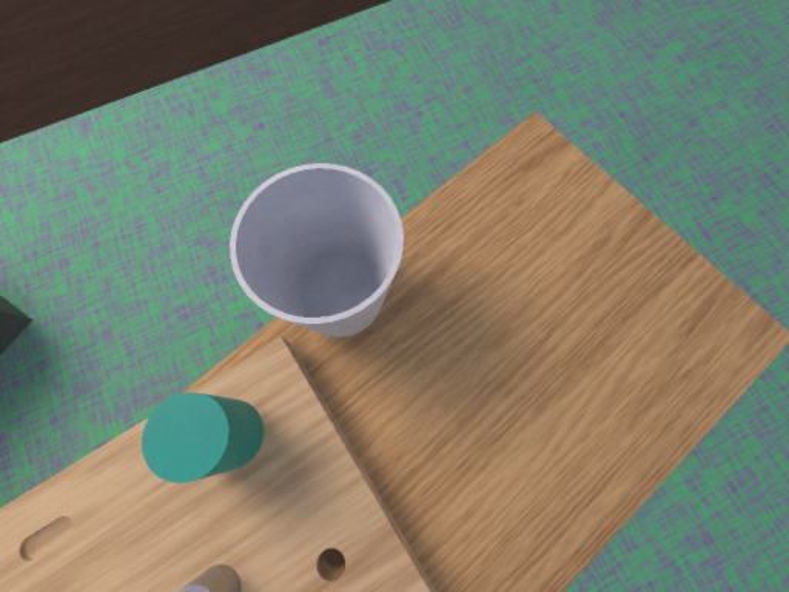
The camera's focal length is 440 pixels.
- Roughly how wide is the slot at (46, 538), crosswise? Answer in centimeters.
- 1.3 cm
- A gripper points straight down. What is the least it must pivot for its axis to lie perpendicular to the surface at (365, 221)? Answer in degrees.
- 82°
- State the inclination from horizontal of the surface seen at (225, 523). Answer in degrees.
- 0°
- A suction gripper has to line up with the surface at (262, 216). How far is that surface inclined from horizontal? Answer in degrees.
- 82°
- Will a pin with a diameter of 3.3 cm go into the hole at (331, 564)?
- no
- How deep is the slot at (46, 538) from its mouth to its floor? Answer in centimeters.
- 0.4 cm
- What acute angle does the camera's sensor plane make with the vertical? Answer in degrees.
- 73°
